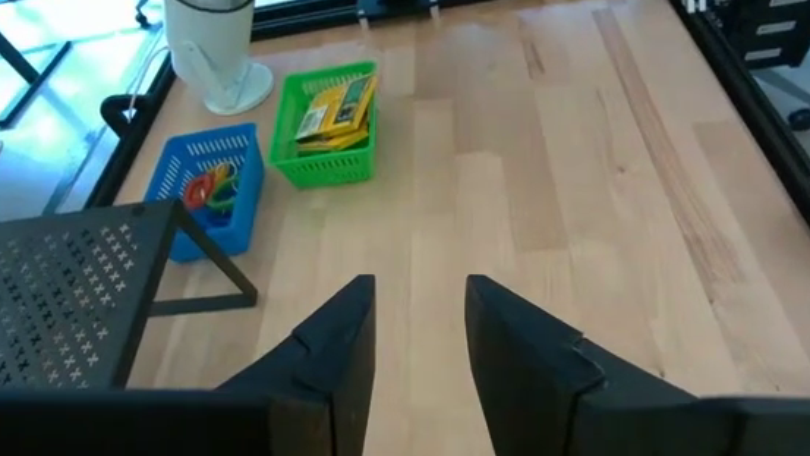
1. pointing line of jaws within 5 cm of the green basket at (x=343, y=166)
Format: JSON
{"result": false}
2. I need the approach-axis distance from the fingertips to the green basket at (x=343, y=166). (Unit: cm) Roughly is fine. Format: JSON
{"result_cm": 39}
